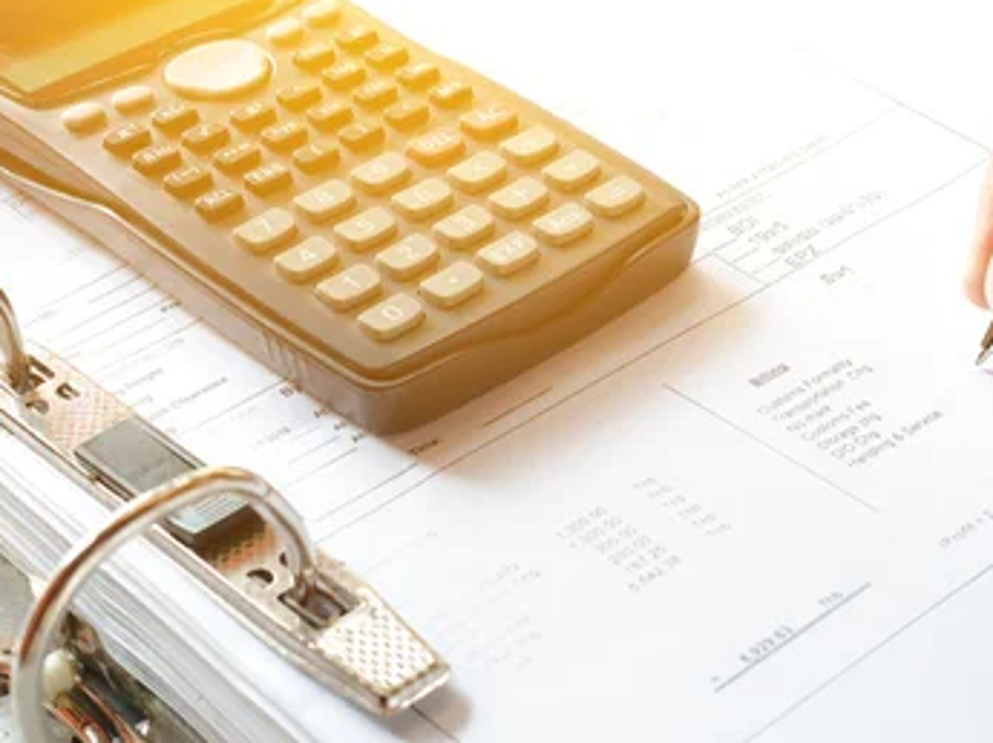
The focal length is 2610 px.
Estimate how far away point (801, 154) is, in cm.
57.5
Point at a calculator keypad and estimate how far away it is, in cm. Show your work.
Position in the image: (366, 179)
Endpoints: (56, 116), (654, 220)
Size in pixels = sqrt((654 - 56)**2 + (220 - 116)**2) = 607 px
Real size ~ 12.4 cm
Depth = focal length * real size / size in pixels = 2610 * 12.4 / 607 = 53.3 cm
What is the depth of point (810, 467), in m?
0.493
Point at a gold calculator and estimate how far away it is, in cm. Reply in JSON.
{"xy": [295, 162], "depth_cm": 53.7}
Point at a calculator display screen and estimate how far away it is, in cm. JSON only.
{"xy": [99, 7], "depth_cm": 57.8}
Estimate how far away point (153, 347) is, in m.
0.515
